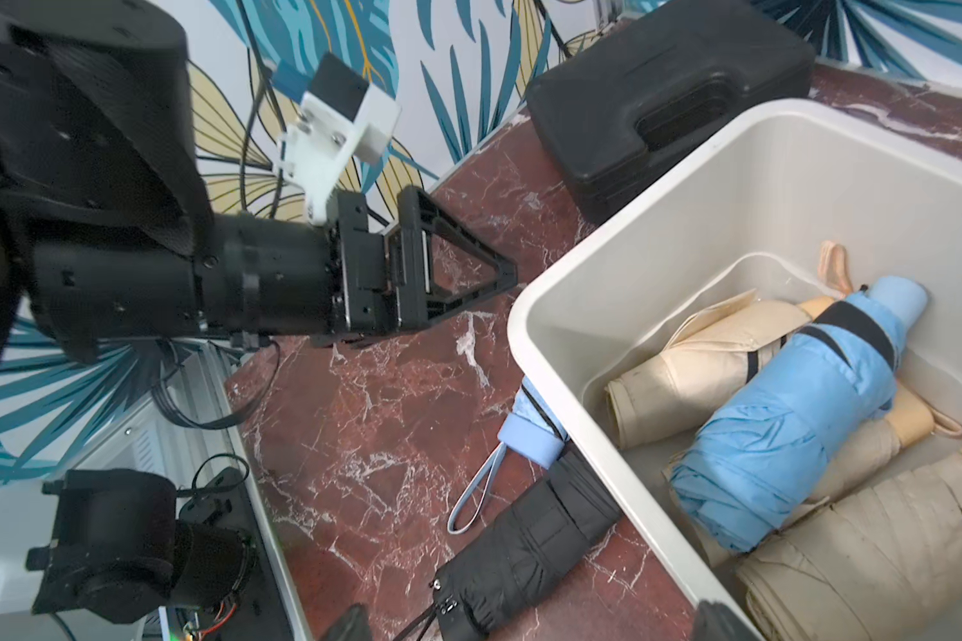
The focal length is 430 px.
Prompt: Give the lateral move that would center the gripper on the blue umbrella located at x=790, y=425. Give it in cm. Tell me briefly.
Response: From here, 13.2 cm right.

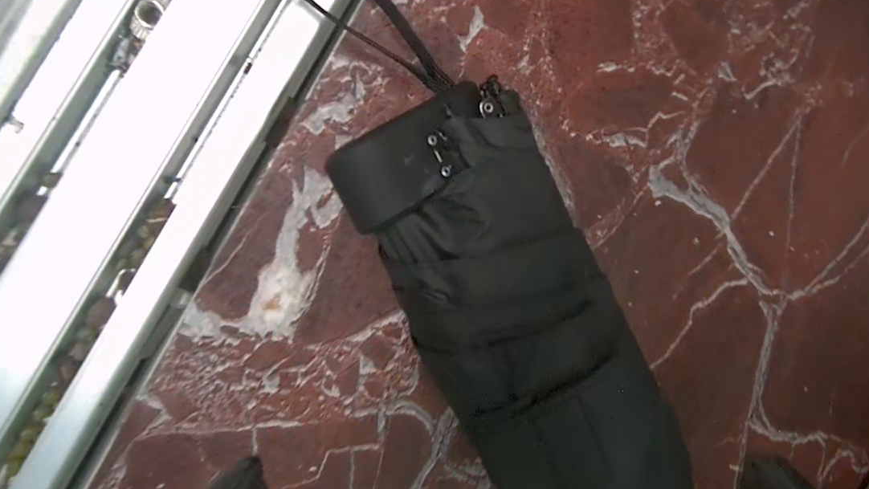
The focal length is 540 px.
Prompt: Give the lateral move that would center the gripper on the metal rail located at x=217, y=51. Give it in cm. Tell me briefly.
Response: From here, 9.3 cm left.

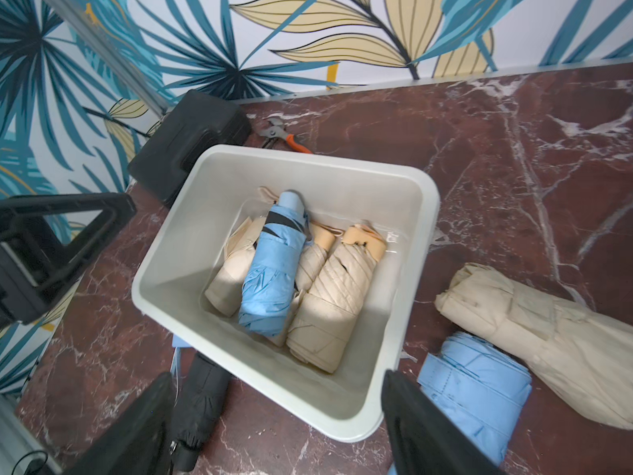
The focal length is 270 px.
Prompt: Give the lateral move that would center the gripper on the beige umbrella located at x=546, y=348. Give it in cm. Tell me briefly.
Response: From here, 22.8 cm right.

